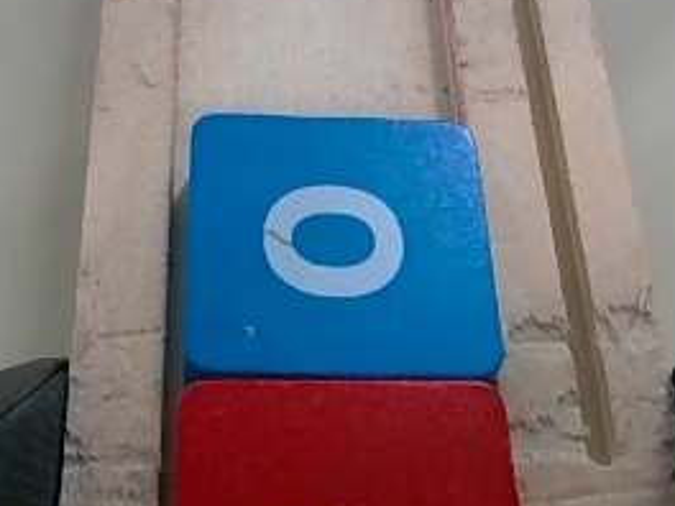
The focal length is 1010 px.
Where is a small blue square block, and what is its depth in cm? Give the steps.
Pixel: (336, 233)
Opposite edges: (187, 246), (489, 246)
Span in pixels = 489 − 187 = 302 px
Physical span ≈ 3.1 cm
Distance from the camera = focal length × physical span ÷ span in pixels = 1010 × 3.1 ÷ 302 = 10.4 cm
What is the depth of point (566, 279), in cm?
10.7
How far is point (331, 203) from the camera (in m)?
0.105
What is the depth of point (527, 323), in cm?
10.4
